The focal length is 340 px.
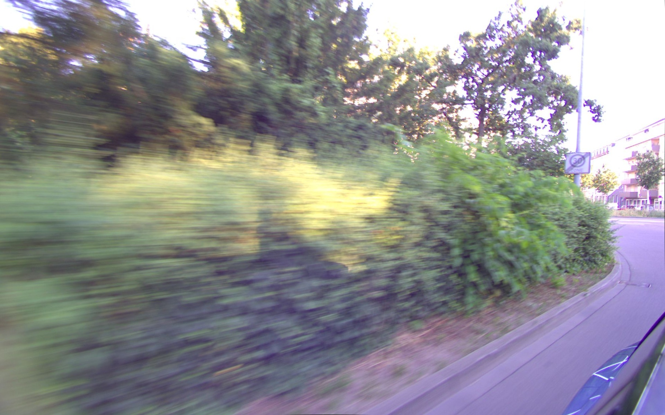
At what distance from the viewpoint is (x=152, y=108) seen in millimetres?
5392

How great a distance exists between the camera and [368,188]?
3721mm

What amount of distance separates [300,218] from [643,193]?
3734 inches

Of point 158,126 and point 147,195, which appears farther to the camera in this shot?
point 158,126

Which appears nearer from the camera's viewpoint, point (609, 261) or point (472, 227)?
point (472, 227)

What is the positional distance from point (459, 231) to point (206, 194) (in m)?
3.07

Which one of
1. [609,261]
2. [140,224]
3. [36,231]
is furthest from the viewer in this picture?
[609,261]

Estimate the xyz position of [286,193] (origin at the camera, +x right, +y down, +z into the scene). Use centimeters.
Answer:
(-31, -7, 259)

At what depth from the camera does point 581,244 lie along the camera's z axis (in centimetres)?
742

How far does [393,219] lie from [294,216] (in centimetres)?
129

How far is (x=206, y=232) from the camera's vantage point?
2091 mm

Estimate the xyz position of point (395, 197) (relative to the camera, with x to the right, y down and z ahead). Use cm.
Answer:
(68, -5, 345)

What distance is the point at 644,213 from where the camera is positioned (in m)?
31.9

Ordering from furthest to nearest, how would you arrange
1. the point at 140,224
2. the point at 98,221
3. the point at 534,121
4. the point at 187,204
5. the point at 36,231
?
1. the point at 534,121
2. the point at 187,204
3. the point at 140,224
4. the point at 98,221
5. the point at 36,231

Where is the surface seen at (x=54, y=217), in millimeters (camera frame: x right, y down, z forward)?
(-1239, 62, 1557)

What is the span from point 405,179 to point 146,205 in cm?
263

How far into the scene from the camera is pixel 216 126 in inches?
231

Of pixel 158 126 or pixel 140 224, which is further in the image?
pixel 158 126

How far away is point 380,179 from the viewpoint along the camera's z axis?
3913mm

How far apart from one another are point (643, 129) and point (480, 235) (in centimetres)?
9898

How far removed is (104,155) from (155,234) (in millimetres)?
4549

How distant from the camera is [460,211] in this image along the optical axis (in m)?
4.41

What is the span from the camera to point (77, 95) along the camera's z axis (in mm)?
4741
